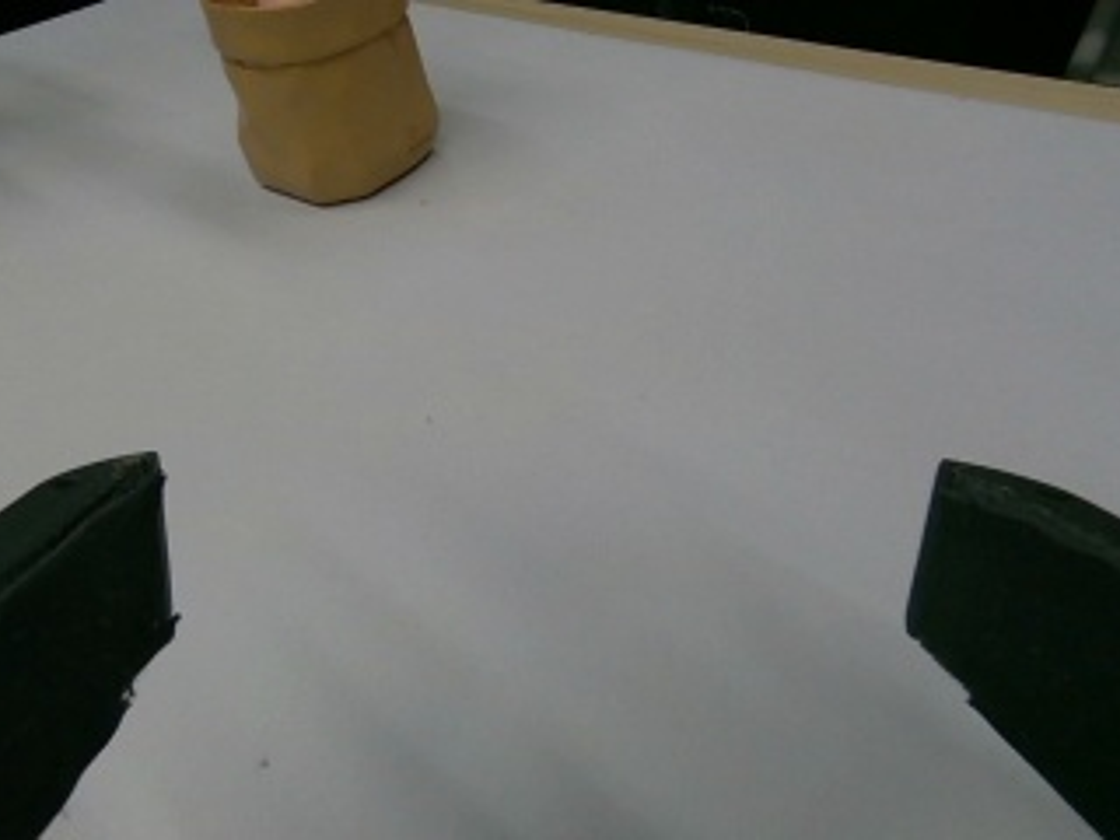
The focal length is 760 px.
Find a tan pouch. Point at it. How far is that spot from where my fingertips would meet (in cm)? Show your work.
Where the fingertips would meet: pixel (520, 464), depth ≈ 11.2 cm
Tan pouch: pixel (323, 75), depth ≈ 28.0 cm
Forward = object depth − fingertip depth = 28.0 − 11.2 = 16.8 cm
Right of the fingertips ≈ -5.9 cm
Down from the fingertips ≈ -13.4 cm
Total distance = √(forward² + right² + down²) = √(16.8² + (-5.9)² + (-13.4)²) = 22.3 cm
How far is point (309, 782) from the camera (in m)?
0.15
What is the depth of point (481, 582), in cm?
17.4
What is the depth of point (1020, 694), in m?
0.07
